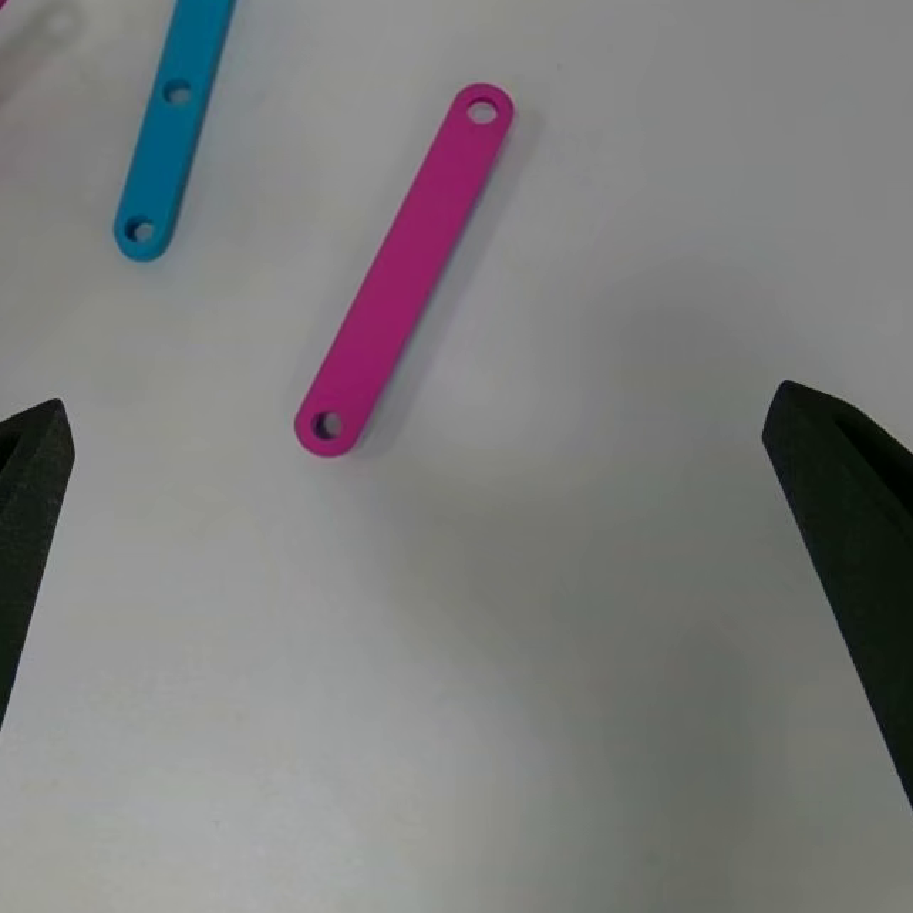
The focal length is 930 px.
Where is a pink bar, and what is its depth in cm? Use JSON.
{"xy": [357, 370], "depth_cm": 27.9}
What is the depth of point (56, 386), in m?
0.302
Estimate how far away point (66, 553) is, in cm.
29.0
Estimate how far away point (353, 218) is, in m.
0.302
